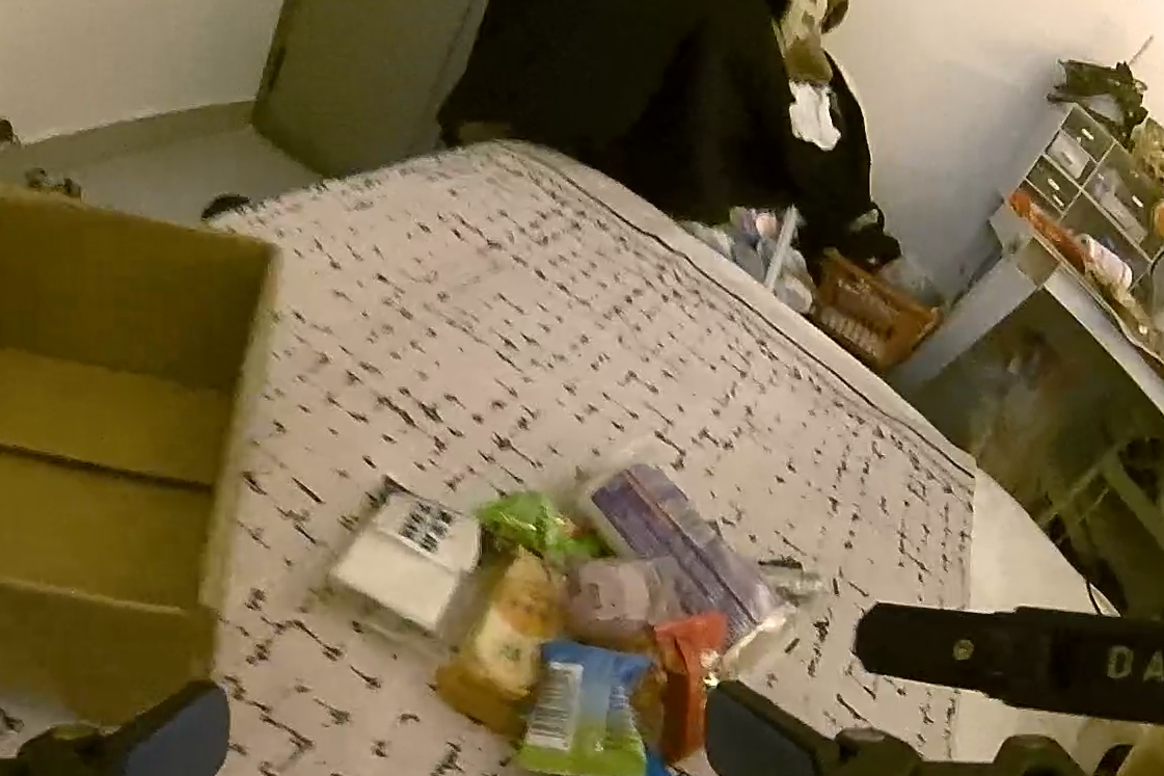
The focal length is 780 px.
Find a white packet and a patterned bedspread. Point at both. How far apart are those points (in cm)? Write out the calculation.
White packet: pixel (412, 566), depth ≈ 34.4 cm
Patterned bedspread: pixel (584, 312), depth ≈ 57.2 cm
Difference in the image plane ≈ 20.7 cm
Depth difference = 57.2 - 34.4 = 22.8 cm
Straight-line distance = √(difference in the image plane² + depth difference²) = √(20.7² + 22.8²) = 30.8 cm
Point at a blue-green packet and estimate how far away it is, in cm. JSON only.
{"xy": [584, 712], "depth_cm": 29.7}
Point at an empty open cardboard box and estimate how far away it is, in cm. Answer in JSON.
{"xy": [33, 447], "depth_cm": 32.2}
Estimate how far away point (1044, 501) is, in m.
0.923
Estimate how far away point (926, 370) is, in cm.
81.6
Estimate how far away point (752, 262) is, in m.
0.787
